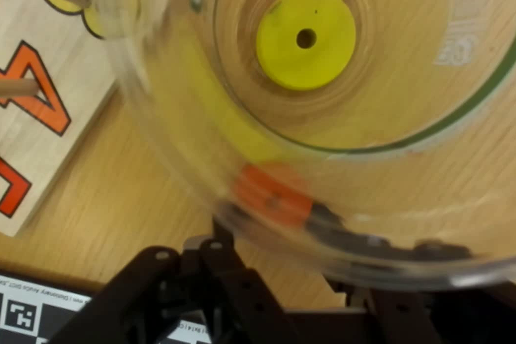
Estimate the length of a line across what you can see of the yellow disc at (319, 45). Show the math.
True size ~ 3.7 cm
Edges: (256, 45), (354, 45)
Size in pixels = 354 - 256 = 98 px
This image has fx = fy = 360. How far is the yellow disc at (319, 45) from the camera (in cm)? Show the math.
Depth = focal length * true size / size in pixels = 360 * 3.7 / 98 = 13.6 cm
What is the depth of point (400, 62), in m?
0.15
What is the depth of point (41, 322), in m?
0.18
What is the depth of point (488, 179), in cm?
15.8
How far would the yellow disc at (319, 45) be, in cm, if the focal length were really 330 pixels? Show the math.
Depth = focal length * true size / size in pixels = 330 * 3.7 / 98 = 12.5 cm
